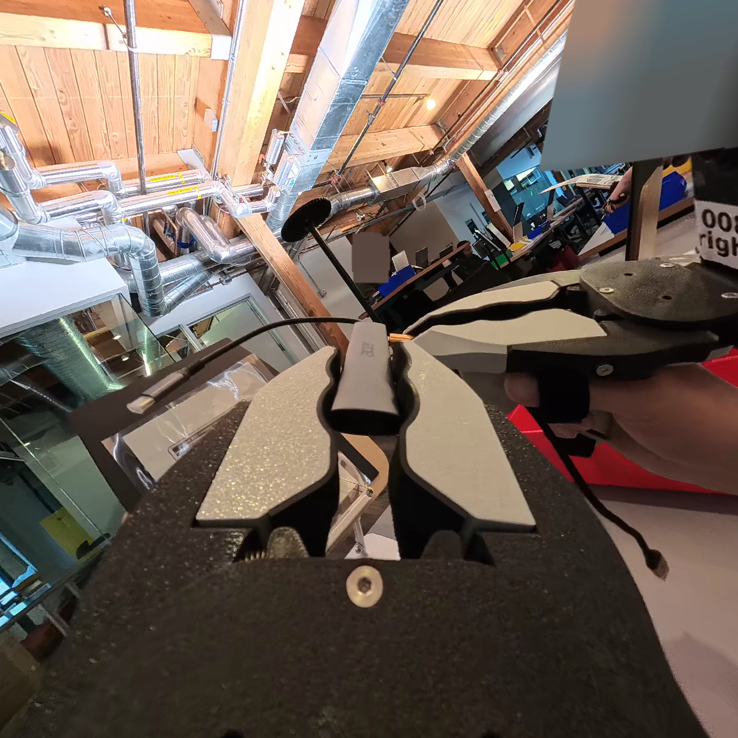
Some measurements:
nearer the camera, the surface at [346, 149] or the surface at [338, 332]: The surface at [338, 332].
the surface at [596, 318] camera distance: 0.146 m.
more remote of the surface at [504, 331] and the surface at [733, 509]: The surface at [733, 509].
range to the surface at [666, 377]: 0.140 m.
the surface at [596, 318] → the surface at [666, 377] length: 0.040 m.
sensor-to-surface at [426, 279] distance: 2.742 m.
